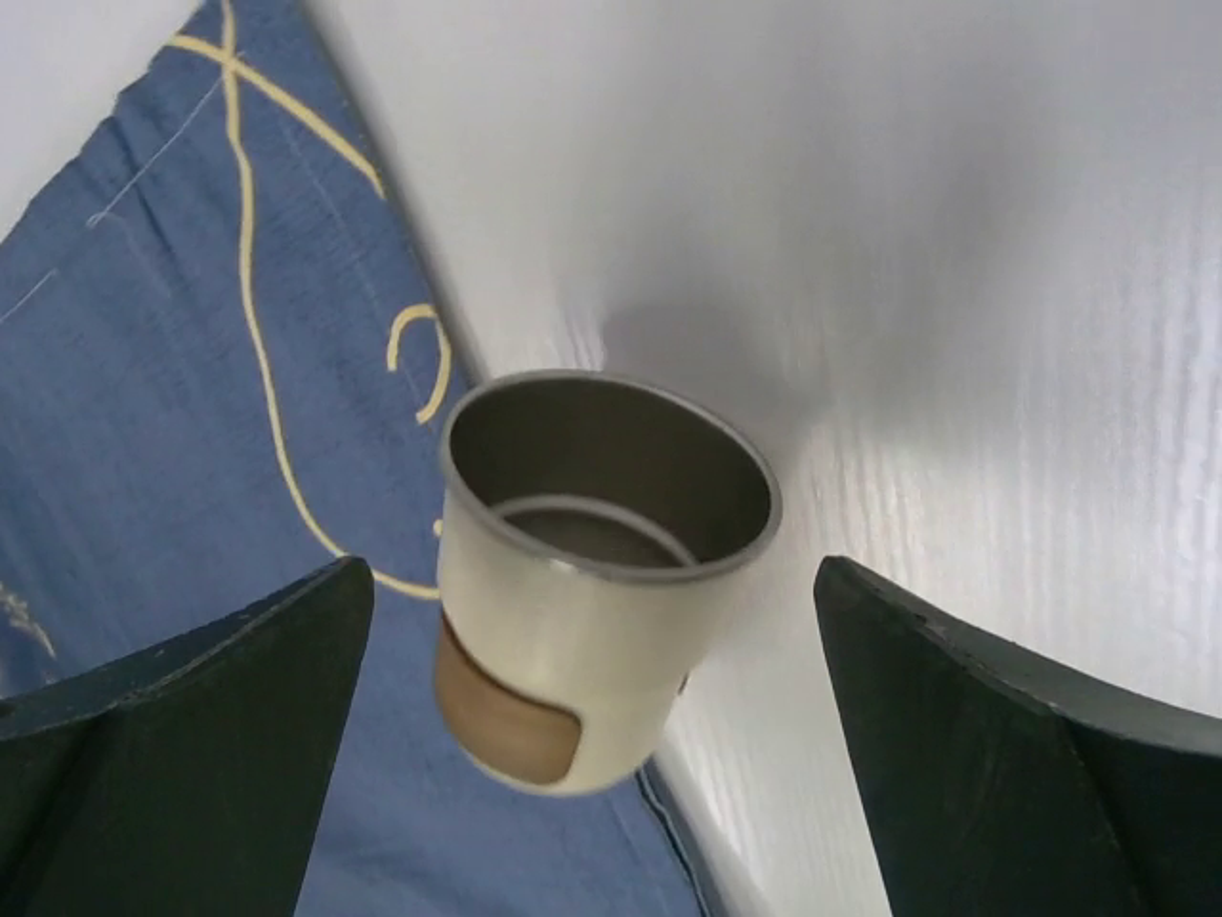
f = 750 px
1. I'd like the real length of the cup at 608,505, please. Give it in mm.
I make the cup at 608,505 about 92 millimetres.
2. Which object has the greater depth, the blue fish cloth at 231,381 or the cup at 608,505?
the blue fish cloth
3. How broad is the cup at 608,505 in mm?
It measures about 58 millimetres.
